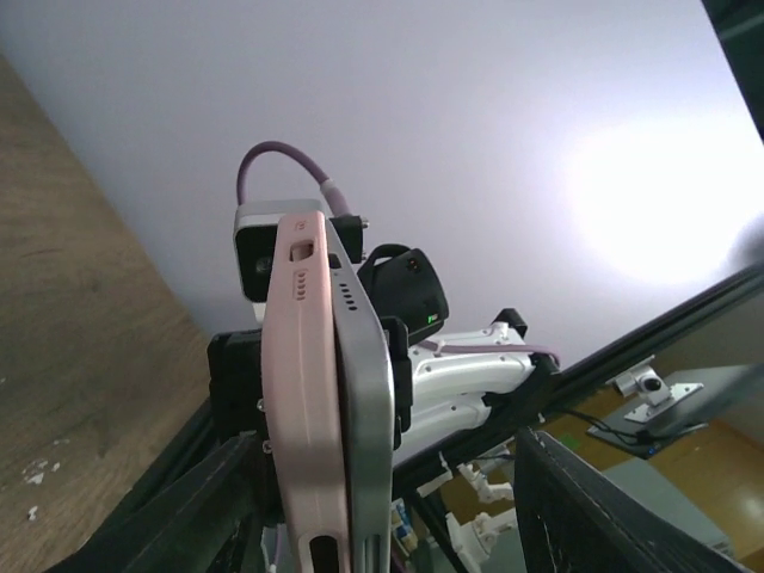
The pale pink case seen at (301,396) is positioned to the gripper's left.
